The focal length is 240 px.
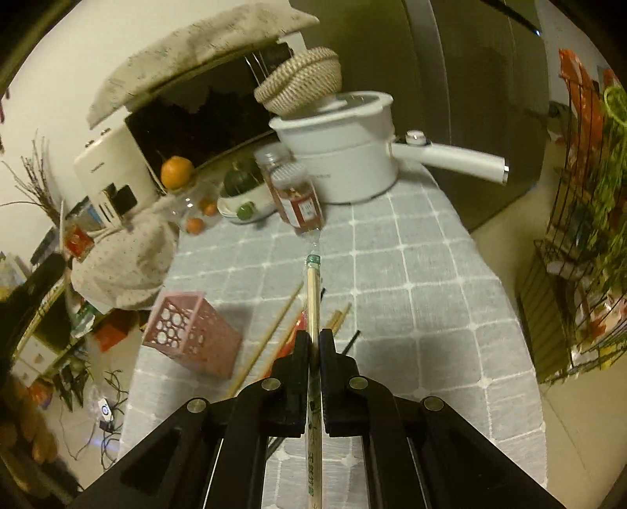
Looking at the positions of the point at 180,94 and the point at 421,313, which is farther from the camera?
the point at 180,94

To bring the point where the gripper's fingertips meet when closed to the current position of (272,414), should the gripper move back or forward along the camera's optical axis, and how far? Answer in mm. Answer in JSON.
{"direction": "back", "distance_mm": 65}

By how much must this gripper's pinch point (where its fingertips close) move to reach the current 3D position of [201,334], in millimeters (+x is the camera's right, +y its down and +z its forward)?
(-126, 29, 110)

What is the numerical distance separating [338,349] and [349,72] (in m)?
0.70

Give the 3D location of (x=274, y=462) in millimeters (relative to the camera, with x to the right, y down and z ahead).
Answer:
(-43, 201, 199)

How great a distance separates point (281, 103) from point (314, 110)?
6.1 centimetres

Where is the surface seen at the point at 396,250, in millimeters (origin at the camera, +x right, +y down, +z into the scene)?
(121, -37, 344)

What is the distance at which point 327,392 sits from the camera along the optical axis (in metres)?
0.07

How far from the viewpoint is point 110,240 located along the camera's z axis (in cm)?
54.3

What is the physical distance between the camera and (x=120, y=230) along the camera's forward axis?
1.794ft

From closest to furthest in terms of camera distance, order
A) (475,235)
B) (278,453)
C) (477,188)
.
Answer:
(278,453) < (477,188) < (475,235)

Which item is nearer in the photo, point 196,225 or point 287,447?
point 287,447

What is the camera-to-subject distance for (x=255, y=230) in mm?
473

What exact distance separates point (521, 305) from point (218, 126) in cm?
95.5

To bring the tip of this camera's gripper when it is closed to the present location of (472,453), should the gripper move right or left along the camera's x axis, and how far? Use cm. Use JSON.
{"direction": "right", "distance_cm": 4.0}

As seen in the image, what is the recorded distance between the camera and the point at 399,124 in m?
0.51

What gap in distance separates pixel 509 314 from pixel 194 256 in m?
0.57

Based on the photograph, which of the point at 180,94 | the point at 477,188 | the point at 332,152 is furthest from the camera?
the point at 477,188

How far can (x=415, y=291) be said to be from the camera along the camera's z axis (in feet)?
0.96

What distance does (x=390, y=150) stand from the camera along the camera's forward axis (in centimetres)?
36.5

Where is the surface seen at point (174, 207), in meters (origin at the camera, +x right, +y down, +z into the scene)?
(-0.339, -0.163, 0.492)

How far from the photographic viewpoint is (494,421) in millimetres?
159

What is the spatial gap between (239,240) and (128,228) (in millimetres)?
419

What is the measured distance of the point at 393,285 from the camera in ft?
1.01

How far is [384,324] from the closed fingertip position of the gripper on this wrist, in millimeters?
171

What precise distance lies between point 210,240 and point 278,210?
177 mm

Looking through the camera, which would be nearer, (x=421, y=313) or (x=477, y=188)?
(x=421, y=313)
